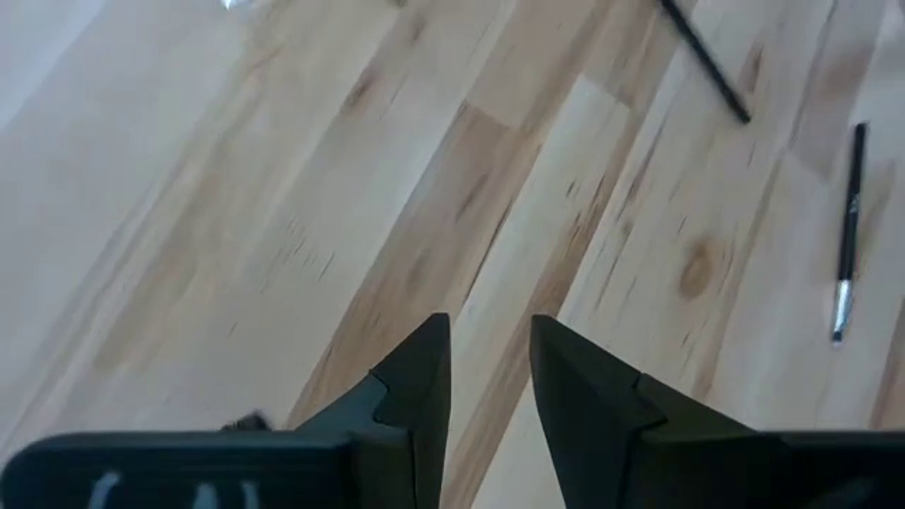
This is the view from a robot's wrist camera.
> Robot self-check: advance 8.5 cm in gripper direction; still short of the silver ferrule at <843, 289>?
yep
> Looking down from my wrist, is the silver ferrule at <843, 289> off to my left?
nope
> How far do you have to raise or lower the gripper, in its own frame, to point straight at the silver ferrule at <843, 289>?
down 5.5 cm
